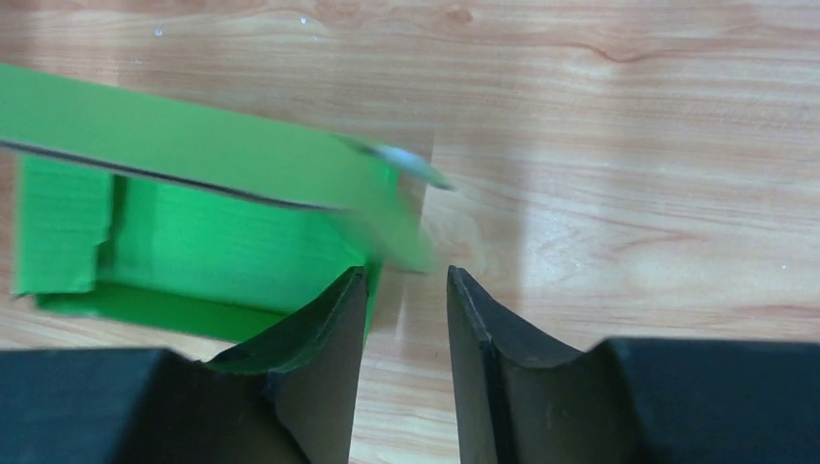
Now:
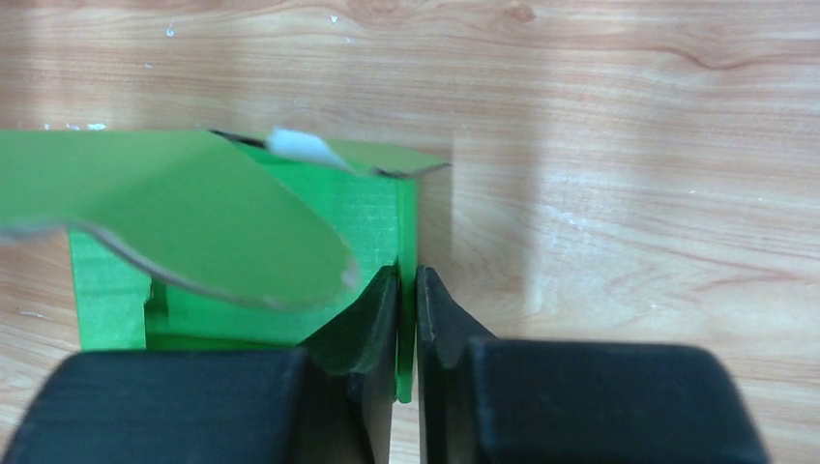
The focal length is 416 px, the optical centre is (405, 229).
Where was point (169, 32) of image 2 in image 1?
[158, 32]
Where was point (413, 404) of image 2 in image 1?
[375, 363]
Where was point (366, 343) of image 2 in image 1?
on the gripper
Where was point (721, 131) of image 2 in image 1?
[628, 114]
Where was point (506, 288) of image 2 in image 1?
[454, 254]
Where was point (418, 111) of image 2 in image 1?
[376, 99]
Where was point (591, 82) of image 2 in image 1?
[520, 73]
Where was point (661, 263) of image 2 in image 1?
[585, 227]
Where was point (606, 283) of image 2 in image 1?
[539, 247]
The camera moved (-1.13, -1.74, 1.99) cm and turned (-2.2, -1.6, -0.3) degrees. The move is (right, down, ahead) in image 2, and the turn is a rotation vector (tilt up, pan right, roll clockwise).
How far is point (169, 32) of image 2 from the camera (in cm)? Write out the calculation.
Match in image 1: (158, 32)
Lens distortion: small
Without the rotation = (158, 32) rotated by (2.2, 1.6, 0.3) degrees = (170, 14)
Disparity in y = 14 - 32 = -18 px
Pixels from centre = 14 - 229 = -215 px
Depth = (focal length * move down - pixels from centre * move ahead) / disparity = (416 * (-1.74) - (-215) * 1.99) / (-18) = (-723.84 - (-427.85)) / (-18) = -295.99 / (-18) = 16.4 cm
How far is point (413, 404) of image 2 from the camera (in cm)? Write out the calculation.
Match in image 1: (375, 363)
Lens distortion: small
Without the rotation = (375, 363) rotated by (2.2, 1.6, 0.3) degrees = (386, 345)
Disparity in y = 345 - 404 = -59 px
Pixels from centre = 345 - 229 = 116 px
Depth = (focal length * move down - pixels from centre * move ahead) / disparity = (416 * (-1.74) - 116 * 1.99) / (-59) = (-723.84 - 230.84) / (-59) = -954.68 / (-59) = 16.2 cm
